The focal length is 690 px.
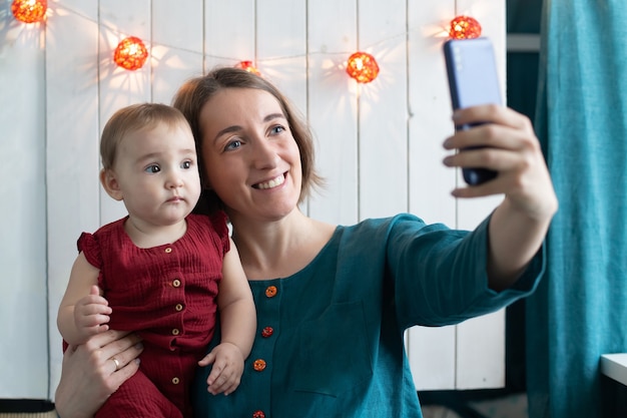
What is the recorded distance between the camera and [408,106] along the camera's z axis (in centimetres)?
228

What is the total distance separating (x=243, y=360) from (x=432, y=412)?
1.23 metres

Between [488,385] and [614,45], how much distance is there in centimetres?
116

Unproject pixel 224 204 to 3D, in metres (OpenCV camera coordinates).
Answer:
(-0.20, -0.01, 1.58)

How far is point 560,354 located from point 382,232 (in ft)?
3.41

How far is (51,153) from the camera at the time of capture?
6.99 feet

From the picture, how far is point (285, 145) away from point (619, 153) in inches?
44.4

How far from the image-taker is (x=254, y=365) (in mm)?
1302

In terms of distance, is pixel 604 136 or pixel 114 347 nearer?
pixel 114 347

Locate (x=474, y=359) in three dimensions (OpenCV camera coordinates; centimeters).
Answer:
(55, 51, 233)

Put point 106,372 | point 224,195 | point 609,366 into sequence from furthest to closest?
point 609,366 → point 224,195 → point 106,372

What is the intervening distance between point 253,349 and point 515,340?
1.43 metres

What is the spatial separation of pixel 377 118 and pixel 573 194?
66cm

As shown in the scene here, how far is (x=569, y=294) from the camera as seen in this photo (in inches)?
81.8

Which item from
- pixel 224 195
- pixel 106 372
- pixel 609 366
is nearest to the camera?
pixel 106 372

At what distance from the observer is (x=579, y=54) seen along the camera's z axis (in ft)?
6.68

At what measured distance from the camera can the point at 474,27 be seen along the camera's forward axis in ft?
7.29

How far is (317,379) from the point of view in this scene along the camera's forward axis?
1.26m

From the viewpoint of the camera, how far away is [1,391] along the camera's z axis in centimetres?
215

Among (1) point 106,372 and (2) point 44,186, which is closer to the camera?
(1) point 106,372

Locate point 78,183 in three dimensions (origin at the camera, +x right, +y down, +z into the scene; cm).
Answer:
(-73, -8, 214)

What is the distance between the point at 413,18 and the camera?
2.28m
